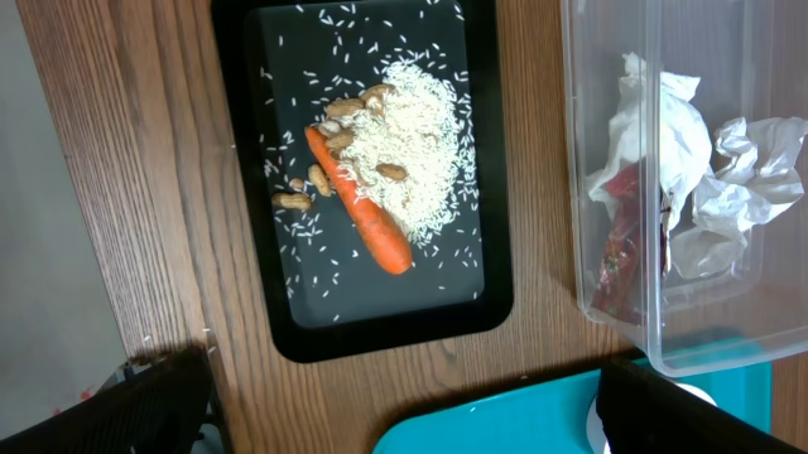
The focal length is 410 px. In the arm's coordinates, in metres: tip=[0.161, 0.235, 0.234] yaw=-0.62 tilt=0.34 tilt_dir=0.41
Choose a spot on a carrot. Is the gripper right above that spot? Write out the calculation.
Carrot: pixel (385, 241)
Going straight down, the gripper lands at: (350, 222)
Gap right in the image ≈ 0.025 m
Gap up in the image ≈ -0.011 m
Image right, in the arm's axes = (cos(yaw), sin(yaw)) = (cos(-0.62), sin(-0.62)) = (0.814, -0.581)
Image up, in the arm's axes = (-sin(yaw), cos(yaw)) = (0.581, 0.814)
Move = gap right × image right + gap up × image up = 0.025 × (0.814, -0.581) + (-0.011) × (0.581, 0.814) = (0.014, -0.023) m
Goal = tip + move = (0.161, 0.235) + (0.014, -0.023) = (0.175, 0.212) m
Length of the move = √(0.014² + (-0.023)²) = 0.027 m
Lined up (within 0.02 m)? 0.027 ≥ 0.02, so no
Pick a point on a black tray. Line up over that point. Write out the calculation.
Black tray: pixel (383, 310)
Going straight down, the gripper lands at: (350, 222)
Gap right in the image ≈ 0.027 m
Gap up in the image ≈ -0.075 m
Image right, in the arm's axes = (cos(yaw), sin(yaw)) = (cos(-0.62), sin(-0.62)) = (0.814, -0.581)
Image up, in the arm's axes = (-sin(yaw), cos(yaw)) = (0.581, 0.814)
Move = gap right × image right + gap up × image up = 0.027 × (0.814, -0.581) + (-0.075) × (0.581, 0.814) = (-0.022, -0.077) m
Goal = tip + move = (0.161, 0.235) + (-0.022, -0.077) = (0.139, 0.158) m
Length of the move = √((-0.022)² + (-0.077)²) = 0.080 m
Lined up before the move (within 0.02 m)? 0.080 ≥ 0.02, so no
